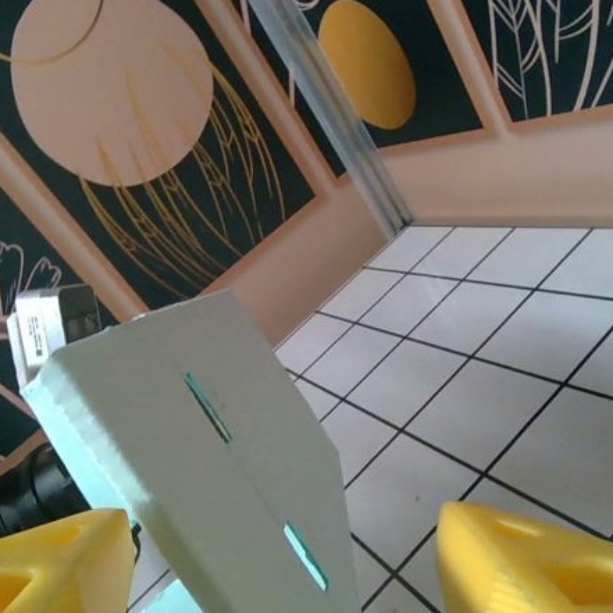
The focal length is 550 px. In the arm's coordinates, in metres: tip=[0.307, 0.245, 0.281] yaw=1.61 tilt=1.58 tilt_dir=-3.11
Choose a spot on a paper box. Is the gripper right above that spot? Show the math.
Paper box: at (231, 452)
Going straight down, the gripper lands: below the image
Offset right in the image: about -0.030 m
Offset up in the image: about 0.064 m
Image right, in the arm's axes = (cos(yaw), sin(yaw)) = (cos(1.61), sin(1.61)) = (-0.039, 0.999)
Image up, in the arm's axes = (-sin(yaw), cos(yaw)) = (-0.999, -0.039)
Move = offset right * image right + offset up * image up = -0.030 * (-0.039, 0.999) + 0.064 * (-0.999, -0.039) = (-0.063, -0.032) m
Goal = tip + move = (0.307, 0.245) + (-0.063, -0.032) = (0.244, 0.213) m
Length of the move = sqrt((-0.063)^2 + (-0.032)^2) = 0.071 m
Lined up (within 0.02 m)? 0.071 >= 0.02, so no
